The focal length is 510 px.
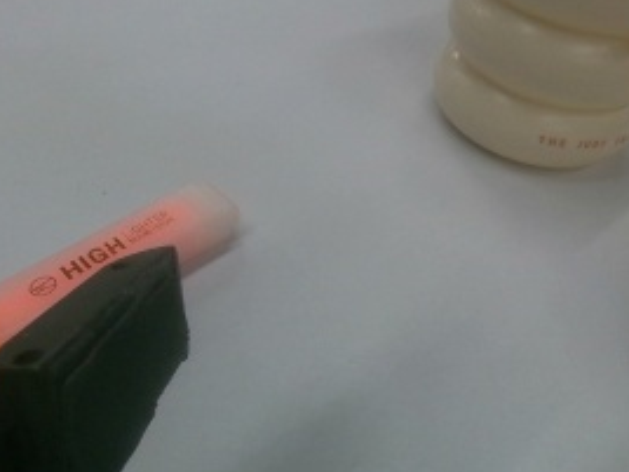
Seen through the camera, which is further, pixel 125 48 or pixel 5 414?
pixel 125 48

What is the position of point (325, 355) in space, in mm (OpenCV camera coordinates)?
(4, 37, 158)

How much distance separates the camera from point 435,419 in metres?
0.15

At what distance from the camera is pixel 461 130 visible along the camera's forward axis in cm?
23.2

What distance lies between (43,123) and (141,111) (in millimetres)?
40

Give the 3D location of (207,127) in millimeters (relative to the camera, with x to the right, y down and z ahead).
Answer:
(-47, -48, 232)

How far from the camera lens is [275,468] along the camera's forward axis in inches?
5.33

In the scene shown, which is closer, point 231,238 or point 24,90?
point 231,238

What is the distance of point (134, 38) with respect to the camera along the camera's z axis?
0.922 ft

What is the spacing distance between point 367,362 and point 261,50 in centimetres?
19.4

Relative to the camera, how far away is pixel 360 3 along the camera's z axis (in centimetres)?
33.4

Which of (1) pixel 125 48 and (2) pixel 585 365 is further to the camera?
(1) pixel 125 48

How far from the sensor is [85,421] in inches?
2.49

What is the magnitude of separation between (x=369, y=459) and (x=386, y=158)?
131 millimetres

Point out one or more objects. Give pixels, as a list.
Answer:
- highlighter (111, 254)

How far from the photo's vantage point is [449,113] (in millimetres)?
234

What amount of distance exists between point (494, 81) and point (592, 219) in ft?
0.24

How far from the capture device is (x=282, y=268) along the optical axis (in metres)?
0.18
